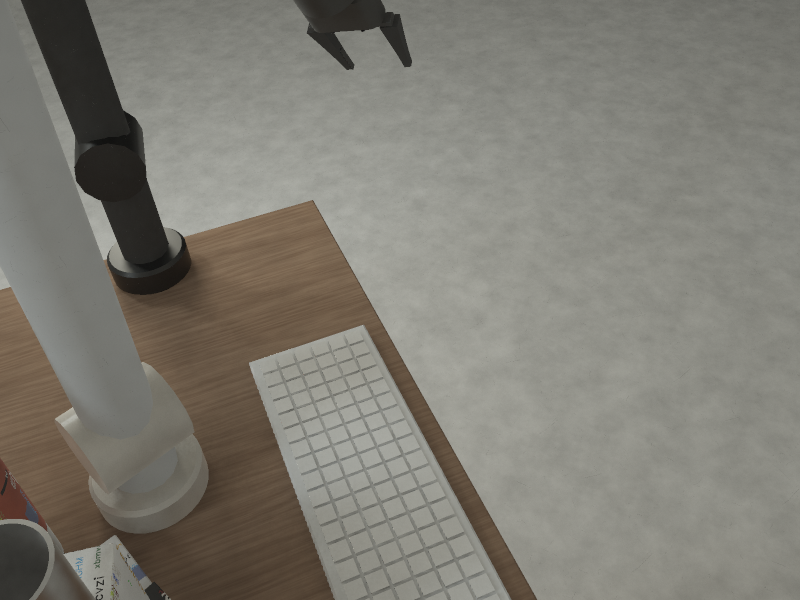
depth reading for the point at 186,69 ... 2.66 m
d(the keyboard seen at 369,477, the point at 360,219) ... 1.35 m
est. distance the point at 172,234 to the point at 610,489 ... 0.90 m
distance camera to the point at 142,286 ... 0.92 m
